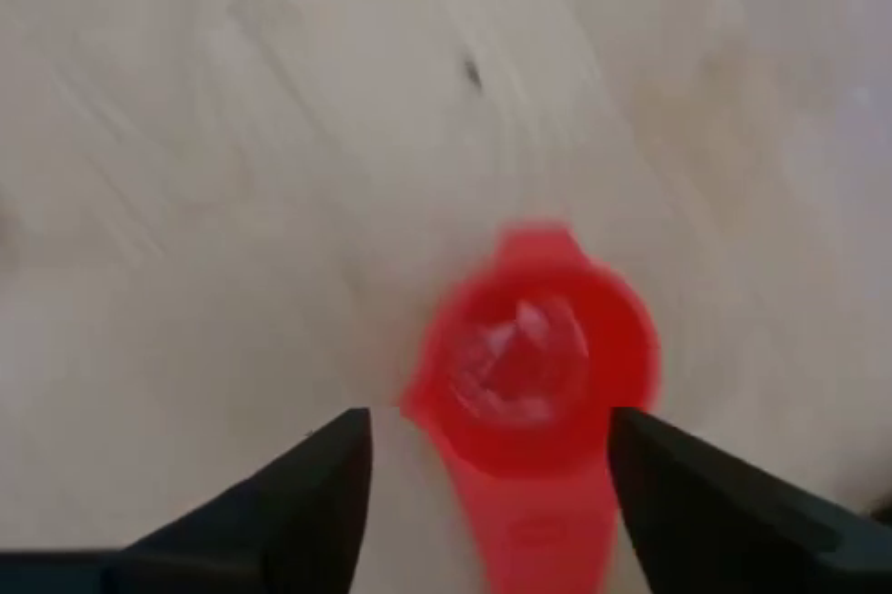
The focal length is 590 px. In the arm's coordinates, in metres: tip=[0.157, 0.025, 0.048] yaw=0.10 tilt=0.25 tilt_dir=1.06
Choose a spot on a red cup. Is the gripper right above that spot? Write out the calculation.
Red cup: at (529, 371)
Spot straight below the gripper: (442, 369)
Gap right in the image: about 0.023 m
Gap up in the image: about 0.000 m
Image right, in the arm's axes = (cos(yaw), sin(yaw)) = (cos(0.10), sin(0.10)) = (0.995, 0.100)
Image up, in the arm's axes = (-sin(yaw), cos(yaw)) = (-0.100, 0.995)
Move = gap right * image right + gap up * image up = 0.023 * (0.995, 0.100) + 0.000 * (-0.100, 0.995) = (0.023, 0.002) m
New position = tip + move = (0.157, 0.025) + (0.023, 0.002) = (0.180, 0.027) m
Distance to move = sqrt(0.023^2 + 0.002^2) = 0.023 m
Lined up (within 0.02 m)? 0.023 >= 0.02, so no
